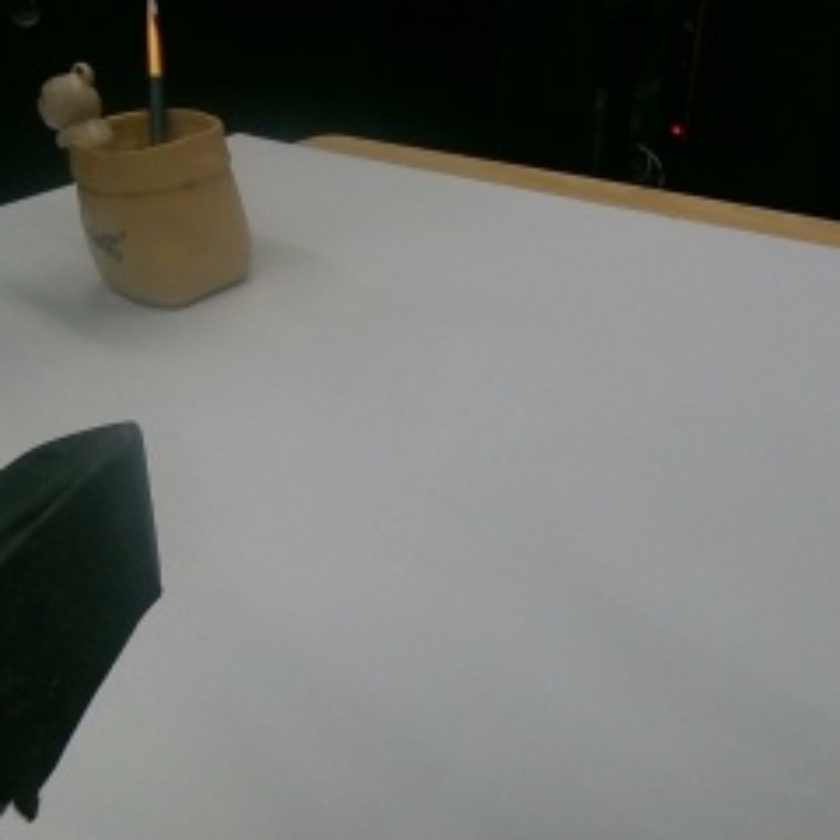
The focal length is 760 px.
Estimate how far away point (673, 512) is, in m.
0.229
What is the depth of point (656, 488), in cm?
23.9
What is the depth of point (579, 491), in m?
0.240
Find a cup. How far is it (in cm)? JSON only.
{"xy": [162, 218], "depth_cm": 34.6}
